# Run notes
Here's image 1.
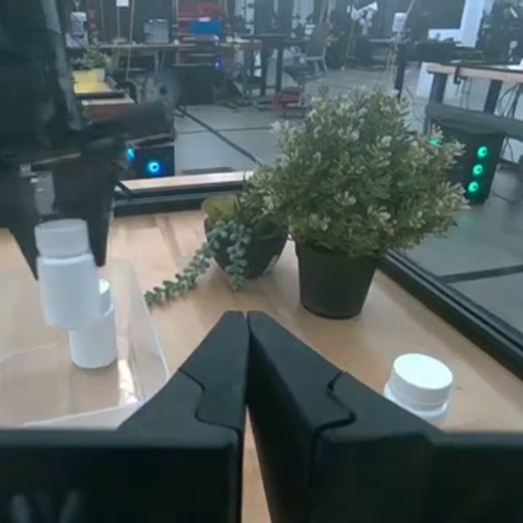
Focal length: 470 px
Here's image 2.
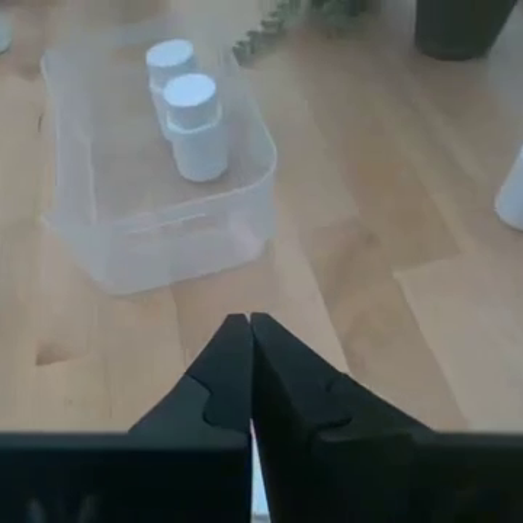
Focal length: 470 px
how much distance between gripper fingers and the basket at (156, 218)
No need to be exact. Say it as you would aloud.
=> Fifteen centimetres.
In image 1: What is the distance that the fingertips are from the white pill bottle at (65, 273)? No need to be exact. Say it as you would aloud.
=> Twenty-three centimetres.
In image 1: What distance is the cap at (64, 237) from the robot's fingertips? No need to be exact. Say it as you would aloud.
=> Twenty-two centimetres.
